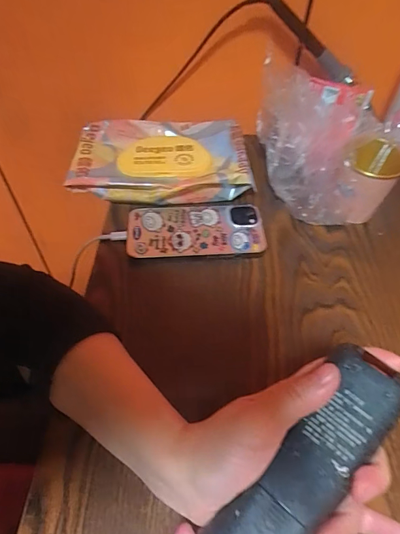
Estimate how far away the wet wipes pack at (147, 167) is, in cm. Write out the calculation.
Edge pixels: (63, 182), (254, 182)
True size across the view ≈ 23.9 cm
Size in pixels = 254 − 63 = 191 px
Focal length ≈ 370 px
Depth = focal length × true size ÷ size in pixels = 370 × 23.9 ÷ 191 = 46.3 cm
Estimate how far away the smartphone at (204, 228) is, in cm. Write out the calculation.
Edge pixels: (126, 234), (263, 229)
True size across the view ≈ 15.5 cm
Size in pixels = √((263 − 126)² + (234 − 229)²) = 137 px
Depth = focal length × true size ÷ size in pixels = 370 × 15.5 ÷ 137 = 41.9 cm
